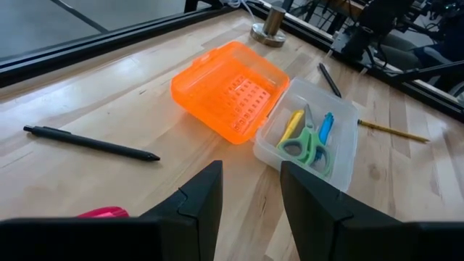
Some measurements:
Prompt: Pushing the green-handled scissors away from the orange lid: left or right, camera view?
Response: right

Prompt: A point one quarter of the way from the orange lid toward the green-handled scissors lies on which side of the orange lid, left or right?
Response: right

